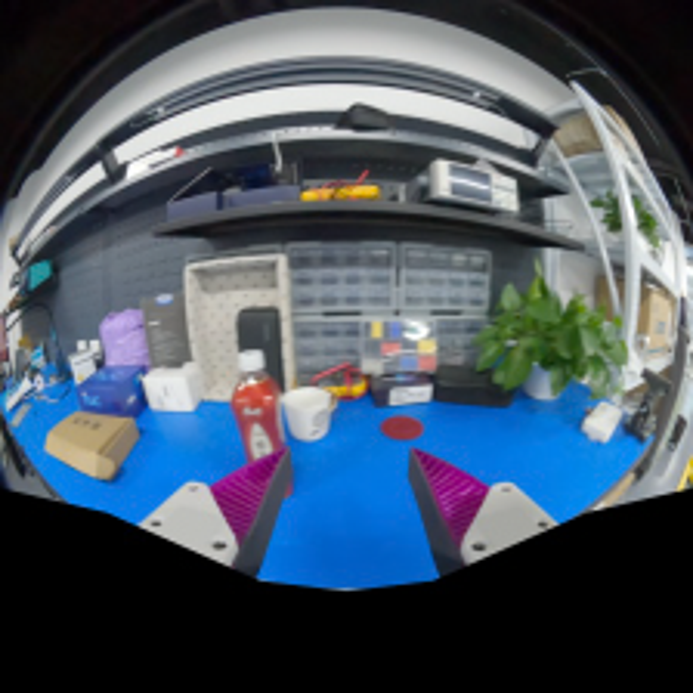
[request] Distance of the dark shelf at pixel x=357, y=202 from the lens?
[reply] about 49.5 cm
[request] What's the depth to the bottle at pixel x=255, y=400?
[reply] about 30.3 cm
[request] At what distance from the camera does the white cup at pixel x=304, y=409 appear?
[reply] about 46.1 cm
[request] the camera and the small red disc at pixel x=397, y=428 less than 40 cm apart?
[reply] no
[request] the depth at the low white tub at pixel x=171, y=391?
[reply] about 56.7 cm
